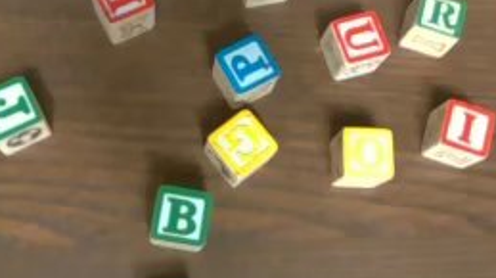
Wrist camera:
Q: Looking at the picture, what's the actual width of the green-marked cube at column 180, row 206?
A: 3.0cm
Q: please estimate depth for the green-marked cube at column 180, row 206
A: 34.2cm
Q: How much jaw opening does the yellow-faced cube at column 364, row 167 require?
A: 3.5cm
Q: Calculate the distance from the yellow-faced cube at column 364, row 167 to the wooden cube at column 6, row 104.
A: 20.6cm
